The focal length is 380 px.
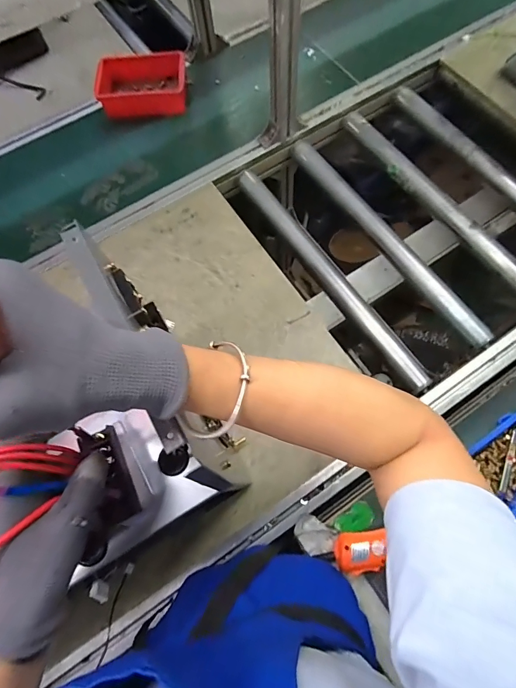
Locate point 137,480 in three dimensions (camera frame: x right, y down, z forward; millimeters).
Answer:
(-117, 132, 378)

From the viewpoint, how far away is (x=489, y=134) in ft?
4.28

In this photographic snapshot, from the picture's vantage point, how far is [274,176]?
0.91 meters

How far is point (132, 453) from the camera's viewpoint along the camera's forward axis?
0.39 meters

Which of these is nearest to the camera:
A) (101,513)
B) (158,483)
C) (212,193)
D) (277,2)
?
(101,513)

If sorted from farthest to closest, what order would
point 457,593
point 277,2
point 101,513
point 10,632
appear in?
point 277,2 → point 101,513 → point 10,632 → point 457,593

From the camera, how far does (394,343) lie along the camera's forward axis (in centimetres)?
70.2

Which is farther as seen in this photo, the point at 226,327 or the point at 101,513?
the point at 226,327

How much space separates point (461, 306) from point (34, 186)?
3.116ft

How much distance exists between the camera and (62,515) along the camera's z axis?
27.0 cm

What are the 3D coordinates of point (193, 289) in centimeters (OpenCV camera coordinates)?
(-12.1, -10.4, 72.3)

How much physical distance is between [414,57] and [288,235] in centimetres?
58.7

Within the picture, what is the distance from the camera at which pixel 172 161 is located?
2.736 ft

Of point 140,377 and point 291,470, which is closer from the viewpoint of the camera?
point 140,377

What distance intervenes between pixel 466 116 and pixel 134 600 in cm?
173.3

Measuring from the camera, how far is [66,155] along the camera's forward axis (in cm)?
86.9

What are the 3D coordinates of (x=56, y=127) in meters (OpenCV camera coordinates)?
(-0.463, -0.499, 0.877)

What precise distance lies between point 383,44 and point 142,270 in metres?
0.87

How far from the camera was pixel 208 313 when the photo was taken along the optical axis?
0.70 meters

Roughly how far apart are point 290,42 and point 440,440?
71.0 centimetres

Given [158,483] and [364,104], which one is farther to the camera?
[364,104]

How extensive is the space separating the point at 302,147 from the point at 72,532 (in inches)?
33.64

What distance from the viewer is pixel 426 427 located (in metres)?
0.25
